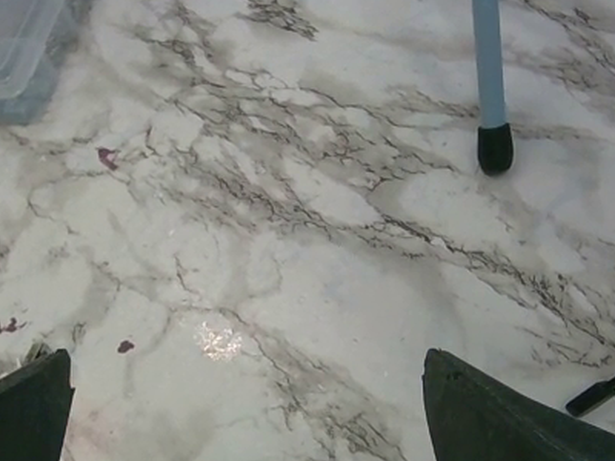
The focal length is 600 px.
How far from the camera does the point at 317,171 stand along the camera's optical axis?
386 mm

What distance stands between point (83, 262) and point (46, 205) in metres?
0.06

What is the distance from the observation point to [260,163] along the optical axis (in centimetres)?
39.5

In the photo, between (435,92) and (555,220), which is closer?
(555,220)

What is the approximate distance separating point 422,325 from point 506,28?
227 mm

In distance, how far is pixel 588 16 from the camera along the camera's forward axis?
1.393 feet

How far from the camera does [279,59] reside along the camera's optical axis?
44.5 cm

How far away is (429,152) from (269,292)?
0.13 metres

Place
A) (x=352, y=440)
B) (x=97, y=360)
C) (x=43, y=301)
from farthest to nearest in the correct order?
(x=43, y=301) → (x=97, y=360) → (x=352, y=440)

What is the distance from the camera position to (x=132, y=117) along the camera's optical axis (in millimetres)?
435

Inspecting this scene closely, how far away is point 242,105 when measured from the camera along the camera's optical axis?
1.397ft

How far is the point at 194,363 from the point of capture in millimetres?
325

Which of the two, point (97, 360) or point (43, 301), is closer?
point (97, 360)

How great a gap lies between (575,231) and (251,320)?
0.18 meters

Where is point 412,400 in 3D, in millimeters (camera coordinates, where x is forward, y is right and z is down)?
(299, 53, 85)

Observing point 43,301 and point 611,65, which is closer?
point 43,301

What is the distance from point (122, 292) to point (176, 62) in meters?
0.19

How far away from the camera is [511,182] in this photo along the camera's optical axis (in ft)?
1.19

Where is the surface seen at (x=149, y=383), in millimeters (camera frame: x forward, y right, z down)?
(322, -87, 84)

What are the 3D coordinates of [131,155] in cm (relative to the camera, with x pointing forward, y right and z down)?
(41.5, -12.2, -5.1)

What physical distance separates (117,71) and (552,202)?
0.32 metres

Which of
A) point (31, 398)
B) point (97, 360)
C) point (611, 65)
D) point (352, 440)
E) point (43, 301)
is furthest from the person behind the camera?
point (611, 65)

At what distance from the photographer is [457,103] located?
39.9cm
